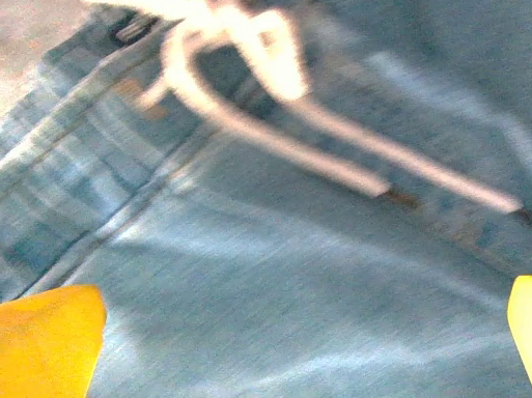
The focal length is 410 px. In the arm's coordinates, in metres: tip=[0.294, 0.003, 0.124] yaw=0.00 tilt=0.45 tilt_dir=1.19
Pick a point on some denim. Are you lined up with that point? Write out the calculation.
Denim: pixel (252, 278)
Where the gripper would land: (266, 220)
Gap right in the image: about -0.006 m
Gap up in the image: about -0.027 m
Image right, in the arm's axes = (cos(yaw), sin(yaw)) = (cos(0.00), sin(0.00)) = (1.000, 0.000)
Image up, in the arm's axes = (-sin(yaw), cos(yaw)) = (0.000, 1.000)
Move = gap right * image right + gap up * image up = -0.006 * (1.000, 0.000) + (-0.027) * (0.000, 1.000) = (-0.006, -0.027) m
New position = tip + move = (0.294, 0.003) + (-0.006, -0.027) = (0.288, -0.024) m
Distance to move = sqrt((-0.006)^2 + (-0.027)^2) = 0.028 m
Lined up (within 0.02 m)? 0.028 >= 0.02, so no
